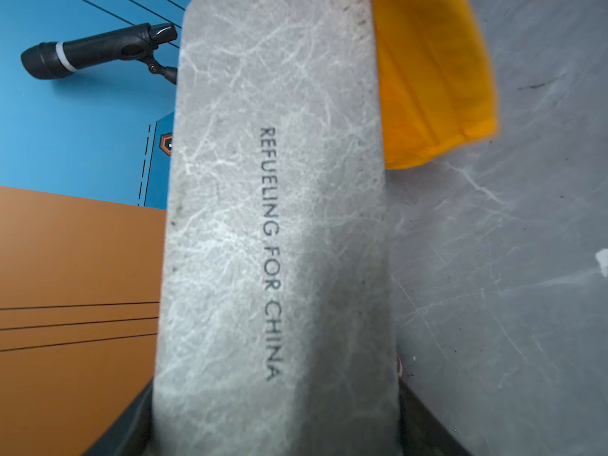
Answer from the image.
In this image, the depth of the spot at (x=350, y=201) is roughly 7.8 cm.
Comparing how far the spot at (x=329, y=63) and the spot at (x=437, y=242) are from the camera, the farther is the spot at (x=437, y=242).
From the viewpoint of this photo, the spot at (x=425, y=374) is 21.6 cm away.
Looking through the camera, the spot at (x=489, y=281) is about 19.2 cm away.
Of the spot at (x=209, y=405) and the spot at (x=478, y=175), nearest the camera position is the spot at (x=209, y=405).
